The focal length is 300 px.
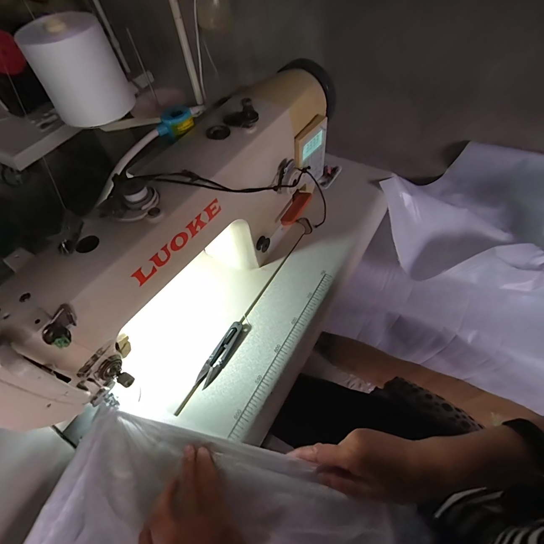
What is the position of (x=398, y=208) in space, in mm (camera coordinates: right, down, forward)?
(282, -141, 661)

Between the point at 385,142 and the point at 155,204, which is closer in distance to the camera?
the point at 155,204

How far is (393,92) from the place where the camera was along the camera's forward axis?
937 mm

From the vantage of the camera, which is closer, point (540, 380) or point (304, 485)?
point (304, 485)

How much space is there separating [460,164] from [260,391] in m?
0.874

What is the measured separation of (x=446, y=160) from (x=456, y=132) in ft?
0.236

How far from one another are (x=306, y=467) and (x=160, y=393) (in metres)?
0.215

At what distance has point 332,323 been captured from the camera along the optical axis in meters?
0.782

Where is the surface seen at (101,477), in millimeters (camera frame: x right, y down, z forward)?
(-201, 243, 351)

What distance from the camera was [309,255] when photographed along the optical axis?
1.731ft

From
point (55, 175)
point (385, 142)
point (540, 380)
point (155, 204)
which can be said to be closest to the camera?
point (155, 204)

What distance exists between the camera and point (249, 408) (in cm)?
39.3

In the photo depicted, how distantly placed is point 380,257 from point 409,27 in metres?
0.658

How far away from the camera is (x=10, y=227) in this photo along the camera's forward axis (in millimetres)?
1960

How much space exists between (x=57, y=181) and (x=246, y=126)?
201.5 cm

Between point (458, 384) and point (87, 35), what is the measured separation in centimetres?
122.8

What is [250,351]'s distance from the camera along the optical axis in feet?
1.431

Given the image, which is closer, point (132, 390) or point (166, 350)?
point (132, 390)

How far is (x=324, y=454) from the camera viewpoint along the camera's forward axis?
0.325m

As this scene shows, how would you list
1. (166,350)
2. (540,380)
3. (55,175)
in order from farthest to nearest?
(55,175)
(540,380)
(166,350)

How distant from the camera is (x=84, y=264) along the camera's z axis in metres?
0.266

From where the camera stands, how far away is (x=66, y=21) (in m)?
0.567

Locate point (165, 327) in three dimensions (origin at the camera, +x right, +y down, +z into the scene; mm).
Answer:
(-171, 88, 477)
